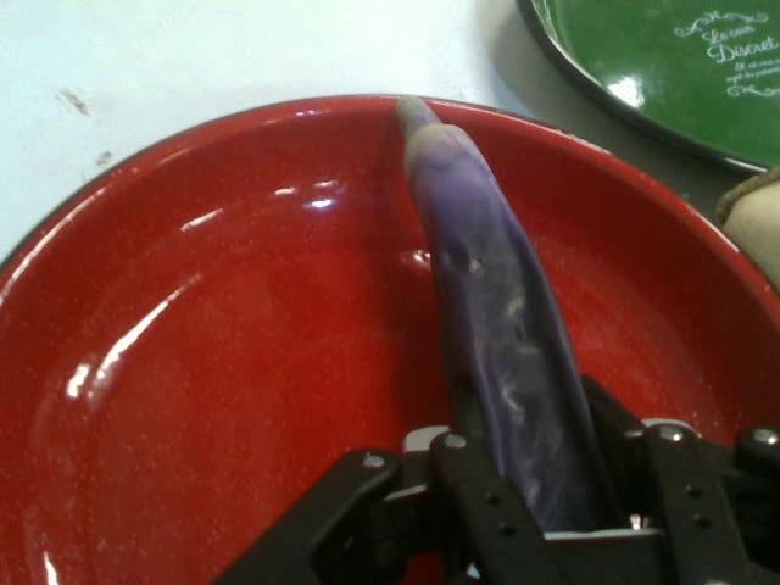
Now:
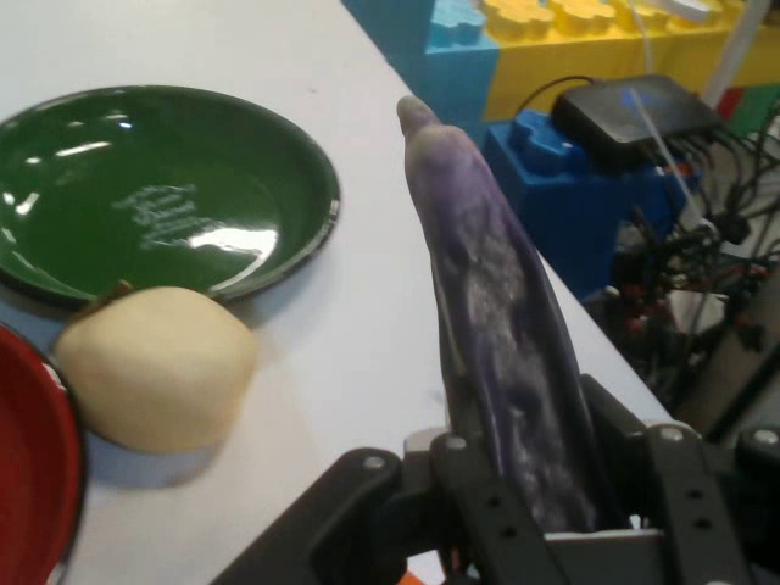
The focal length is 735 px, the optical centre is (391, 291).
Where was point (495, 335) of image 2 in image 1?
moved
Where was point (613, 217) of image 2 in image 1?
out of view
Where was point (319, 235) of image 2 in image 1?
out of view
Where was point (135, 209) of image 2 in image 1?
[704, 39]
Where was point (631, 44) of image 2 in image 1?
out of view
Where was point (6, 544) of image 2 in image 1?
hidden
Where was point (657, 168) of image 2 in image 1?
out of view
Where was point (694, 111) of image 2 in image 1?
out of view
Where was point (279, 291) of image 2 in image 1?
out of view
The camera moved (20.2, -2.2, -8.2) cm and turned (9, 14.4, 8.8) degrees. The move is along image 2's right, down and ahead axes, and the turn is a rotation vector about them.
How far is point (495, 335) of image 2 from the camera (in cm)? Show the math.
Same point in image 1: it moved, so can't triangulate
Estimated depth ≈ 17.5 cm
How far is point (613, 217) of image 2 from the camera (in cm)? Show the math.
Same point in image 1: out of view, so can't triangulate
Estimated depth ≈ 111.3 cm
